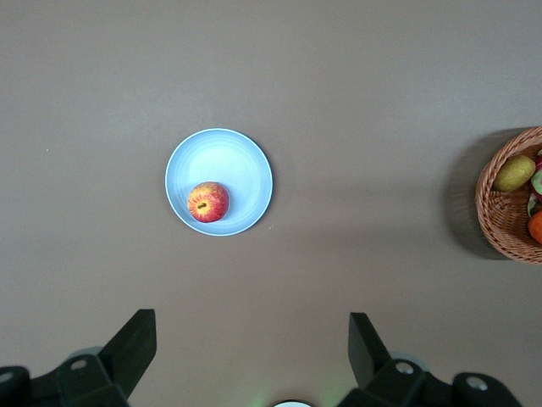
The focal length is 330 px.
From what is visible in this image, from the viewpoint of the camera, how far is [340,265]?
0.656 meters

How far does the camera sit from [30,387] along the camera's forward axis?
0.099 metres

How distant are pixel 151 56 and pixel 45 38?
195 mm

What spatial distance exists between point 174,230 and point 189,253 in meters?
0.055

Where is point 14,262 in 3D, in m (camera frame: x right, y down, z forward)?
(-0.534, 0.114, 0.671)

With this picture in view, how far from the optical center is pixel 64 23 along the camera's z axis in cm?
58.7

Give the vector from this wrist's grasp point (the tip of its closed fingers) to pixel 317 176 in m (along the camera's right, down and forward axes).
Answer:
(0.093, -0.120, 0.461)

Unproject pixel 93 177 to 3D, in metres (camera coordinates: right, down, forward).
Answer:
(-0.351, -0.058, 0.636)

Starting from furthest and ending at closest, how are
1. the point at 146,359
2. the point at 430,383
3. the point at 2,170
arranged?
the point at 2,170
the point at 146,359
the point at 430,383

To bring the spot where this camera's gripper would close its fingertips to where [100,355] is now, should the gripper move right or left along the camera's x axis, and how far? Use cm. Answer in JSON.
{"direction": "left", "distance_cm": 5.1}

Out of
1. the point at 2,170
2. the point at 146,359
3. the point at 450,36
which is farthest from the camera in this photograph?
the point at 2,170

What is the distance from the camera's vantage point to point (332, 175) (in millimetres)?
624

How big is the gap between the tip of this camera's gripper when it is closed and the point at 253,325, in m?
0.551

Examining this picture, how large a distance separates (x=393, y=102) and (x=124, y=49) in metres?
0.500

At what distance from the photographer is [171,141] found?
62.0 centimetres

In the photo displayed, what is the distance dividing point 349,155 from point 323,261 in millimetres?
213

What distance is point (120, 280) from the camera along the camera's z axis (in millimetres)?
673

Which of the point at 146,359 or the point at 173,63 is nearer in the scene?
the point at 146,359

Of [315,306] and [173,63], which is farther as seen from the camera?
[315,306]

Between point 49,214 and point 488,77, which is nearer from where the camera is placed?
point 488,77

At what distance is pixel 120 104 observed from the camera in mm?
610

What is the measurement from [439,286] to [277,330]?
0.343 m

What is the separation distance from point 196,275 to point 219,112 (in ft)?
1.063

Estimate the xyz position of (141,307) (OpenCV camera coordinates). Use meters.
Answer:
(-0.276, 0.209, 0.683)

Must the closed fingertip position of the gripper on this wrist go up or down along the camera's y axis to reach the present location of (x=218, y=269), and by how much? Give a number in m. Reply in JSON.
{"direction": "down", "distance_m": 0.063}

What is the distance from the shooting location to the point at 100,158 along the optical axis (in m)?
0.629

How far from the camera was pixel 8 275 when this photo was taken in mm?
677
